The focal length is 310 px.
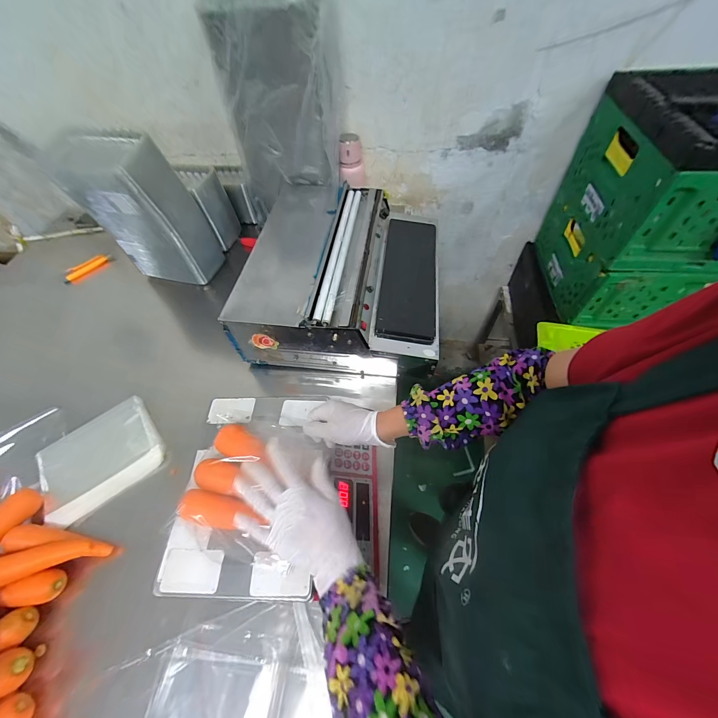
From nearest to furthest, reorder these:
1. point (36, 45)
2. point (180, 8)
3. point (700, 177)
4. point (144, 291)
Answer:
point (700, 177) → point (180, 8) → point (36, 45) → point (144, 291)

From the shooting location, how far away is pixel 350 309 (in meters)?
0.615

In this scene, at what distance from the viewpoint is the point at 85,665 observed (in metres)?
0.508

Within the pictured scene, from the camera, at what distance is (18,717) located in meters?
0.421

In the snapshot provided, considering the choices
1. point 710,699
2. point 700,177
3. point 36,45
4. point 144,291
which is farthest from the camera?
point 144,291

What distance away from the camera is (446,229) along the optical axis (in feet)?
3.466

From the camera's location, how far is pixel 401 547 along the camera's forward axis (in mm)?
1238

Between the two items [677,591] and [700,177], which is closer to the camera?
[677,591]

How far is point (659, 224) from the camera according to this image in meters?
0.605

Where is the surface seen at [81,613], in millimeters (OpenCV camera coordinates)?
(-485, 445, 540)

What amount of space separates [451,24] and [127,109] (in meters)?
0.917

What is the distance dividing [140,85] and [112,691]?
4.323ft

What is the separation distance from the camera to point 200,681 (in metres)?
0.445

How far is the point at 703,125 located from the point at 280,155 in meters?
0.835

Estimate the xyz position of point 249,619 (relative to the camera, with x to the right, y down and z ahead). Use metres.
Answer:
(-0.170, 0.404, 0.480)

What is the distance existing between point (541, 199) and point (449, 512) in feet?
3.899

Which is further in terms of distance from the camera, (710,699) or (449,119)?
(449,119)

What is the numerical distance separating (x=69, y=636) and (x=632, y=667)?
783 millimetres

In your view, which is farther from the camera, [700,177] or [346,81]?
[346,81]

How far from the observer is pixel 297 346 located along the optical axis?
0.654 m

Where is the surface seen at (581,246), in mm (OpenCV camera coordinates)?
(565, -285, 801)

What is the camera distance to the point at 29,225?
1.321 m

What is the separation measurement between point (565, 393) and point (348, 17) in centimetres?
80.8
